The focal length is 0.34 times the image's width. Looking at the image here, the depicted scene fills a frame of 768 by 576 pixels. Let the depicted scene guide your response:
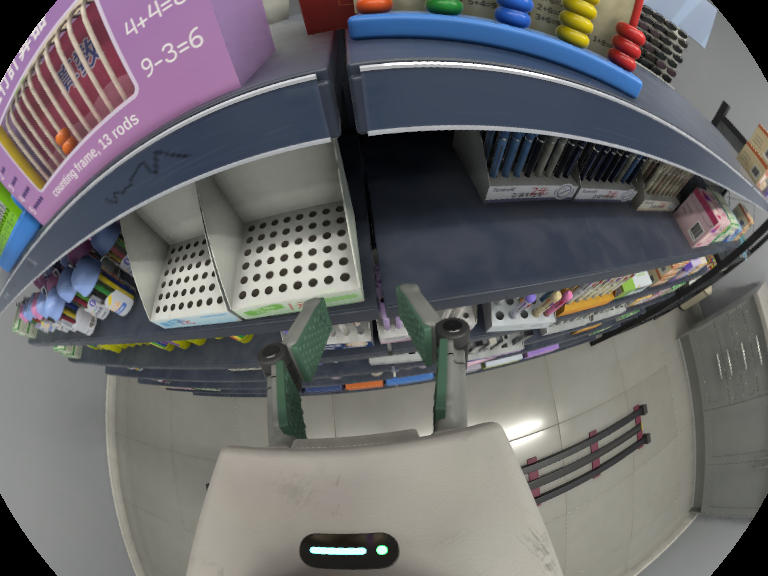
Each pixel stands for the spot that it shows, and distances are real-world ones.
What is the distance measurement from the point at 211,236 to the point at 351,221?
0.13 m

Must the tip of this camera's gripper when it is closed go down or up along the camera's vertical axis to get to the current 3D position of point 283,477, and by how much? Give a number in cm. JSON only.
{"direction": "down", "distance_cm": 2.7}

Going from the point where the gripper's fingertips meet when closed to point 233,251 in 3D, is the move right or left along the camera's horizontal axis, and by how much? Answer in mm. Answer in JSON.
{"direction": "left", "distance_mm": 140}

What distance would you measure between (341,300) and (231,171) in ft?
0.54

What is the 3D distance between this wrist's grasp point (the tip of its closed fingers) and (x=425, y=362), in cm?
5.0

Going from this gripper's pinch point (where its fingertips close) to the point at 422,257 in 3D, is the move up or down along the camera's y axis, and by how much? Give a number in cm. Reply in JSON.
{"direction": "up", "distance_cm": 4.7}

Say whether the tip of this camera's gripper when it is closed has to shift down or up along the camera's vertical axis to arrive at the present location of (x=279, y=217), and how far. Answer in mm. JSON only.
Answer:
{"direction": "up", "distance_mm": 93}

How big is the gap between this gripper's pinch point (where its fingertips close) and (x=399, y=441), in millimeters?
105

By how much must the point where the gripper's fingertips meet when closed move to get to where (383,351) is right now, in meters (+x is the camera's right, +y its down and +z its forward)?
(0.012, 0.087, 0.264)

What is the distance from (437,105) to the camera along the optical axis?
76 mm

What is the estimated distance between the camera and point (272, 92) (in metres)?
0.06

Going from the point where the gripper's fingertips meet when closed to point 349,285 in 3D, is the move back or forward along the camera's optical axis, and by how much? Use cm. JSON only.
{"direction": "forward", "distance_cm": 6.5}

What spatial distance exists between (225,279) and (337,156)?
14.9cm

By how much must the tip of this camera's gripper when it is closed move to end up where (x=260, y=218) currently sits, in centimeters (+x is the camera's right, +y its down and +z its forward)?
(-12.6, -9.5, 10.8)

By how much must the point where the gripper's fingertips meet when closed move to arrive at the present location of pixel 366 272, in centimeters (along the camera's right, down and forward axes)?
(-0.5, -3.2, 10.0)

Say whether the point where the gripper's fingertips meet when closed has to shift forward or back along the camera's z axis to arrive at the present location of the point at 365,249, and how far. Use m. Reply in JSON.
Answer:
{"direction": "forward", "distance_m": 0.112}

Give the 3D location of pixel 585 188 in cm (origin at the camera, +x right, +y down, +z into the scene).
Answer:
(27.3, -13.5, 26.4)

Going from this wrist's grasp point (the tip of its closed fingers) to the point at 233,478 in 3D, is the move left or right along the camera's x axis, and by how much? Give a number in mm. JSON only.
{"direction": "left", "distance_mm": 24}

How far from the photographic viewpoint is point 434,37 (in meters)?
0.07

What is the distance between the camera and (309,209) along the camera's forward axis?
0.866 feet
